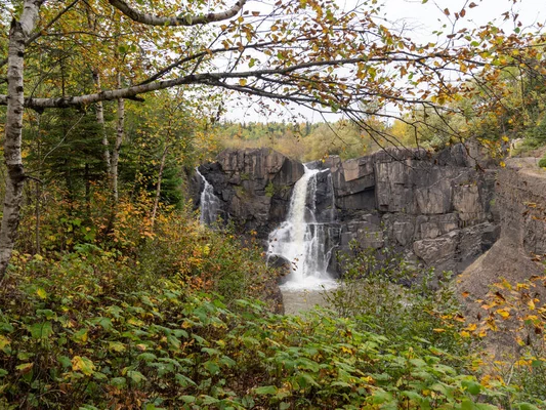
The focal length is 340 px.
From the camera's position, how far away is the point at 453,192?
78.6ft

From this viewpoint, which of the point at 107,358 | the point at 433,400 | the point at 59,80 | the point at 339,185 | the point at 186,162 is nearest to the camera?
the point at 433,400

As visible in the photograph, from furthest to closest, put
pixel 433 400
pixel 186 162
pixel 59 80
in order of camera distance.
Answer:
pixel 186 162, pixel 59 80, pixel 433 400

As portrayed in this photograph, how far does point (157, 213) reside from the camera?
11.3 metres

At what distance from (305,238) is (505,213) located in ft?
48.2

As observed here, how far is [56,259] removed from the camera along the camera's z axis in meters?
6.82

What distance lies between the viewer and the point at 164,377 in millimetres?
3179

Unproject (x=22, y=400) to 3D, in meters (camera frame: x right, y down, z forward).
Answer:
(-1.75, 1.36, 2.44)

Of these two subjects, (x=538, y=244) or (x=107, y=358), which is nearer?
(x=107, y=358)

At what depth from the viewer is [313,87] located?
2977 millimetres

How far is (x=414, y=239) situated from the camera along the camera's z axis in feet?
82.7

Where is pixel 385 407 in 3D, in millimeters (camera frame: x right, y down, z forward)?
(737, 1320, 2190)

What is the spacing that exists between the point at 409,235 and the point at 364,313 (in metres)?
21.2

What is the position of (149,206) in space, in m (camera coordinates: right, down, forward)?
(-3.86, 0.05, 10.78)

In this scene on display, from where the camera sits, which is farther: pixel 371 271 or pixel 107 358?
pixel 371 271

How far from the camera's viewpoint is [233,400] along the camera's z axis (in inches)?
104

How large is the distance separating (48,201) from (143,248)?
3.18m

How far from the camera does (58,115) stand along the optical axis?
333 inches

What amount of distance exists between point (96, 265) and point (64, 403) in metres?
2.81

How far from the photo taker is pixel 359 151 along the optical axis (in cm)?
3187

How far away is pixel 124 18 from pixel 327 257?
2295cm

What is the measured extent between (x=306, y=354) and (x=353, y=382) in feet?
1.48

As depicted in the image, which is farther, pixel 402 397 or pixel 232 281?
pixel 232 281
